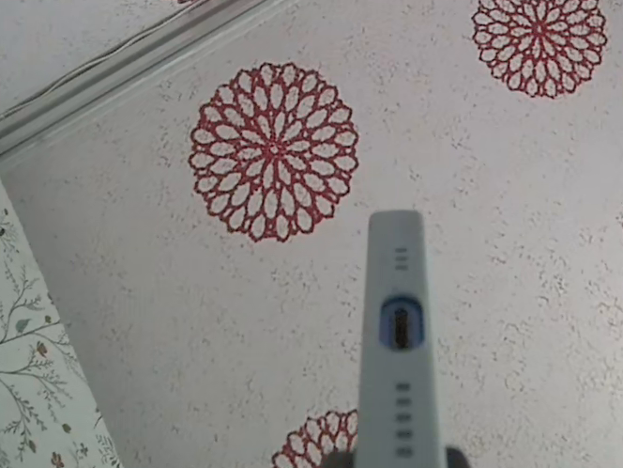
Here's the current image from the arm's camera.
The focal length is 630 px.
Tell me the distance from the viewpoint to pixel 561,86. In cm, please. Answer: About 71.7 centimetres.
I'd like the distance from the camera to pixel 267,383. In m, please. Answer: About 0.754 metres.
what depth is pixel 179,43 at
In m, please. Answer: About 0.753 metres.
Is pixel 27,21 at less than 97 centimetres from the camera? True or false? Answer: True.
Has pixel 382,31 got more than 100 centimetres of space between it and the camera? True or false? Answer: False.
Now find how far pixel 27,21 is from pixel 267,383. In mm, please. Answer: About 432 millimetres.
